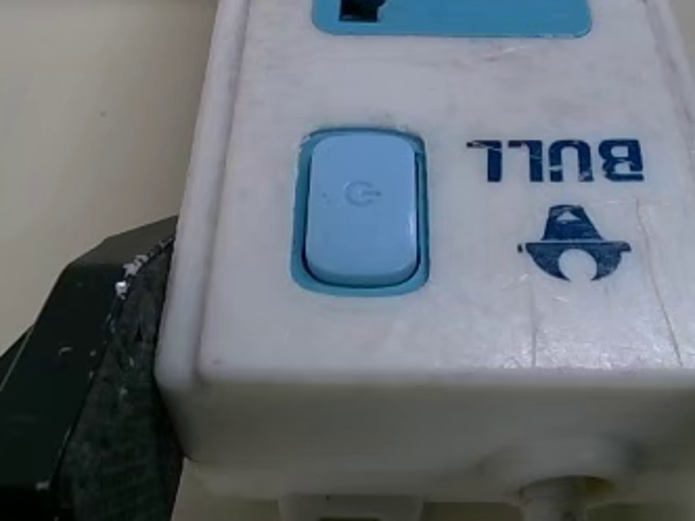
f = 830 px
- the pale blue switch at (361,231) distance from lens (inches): 3
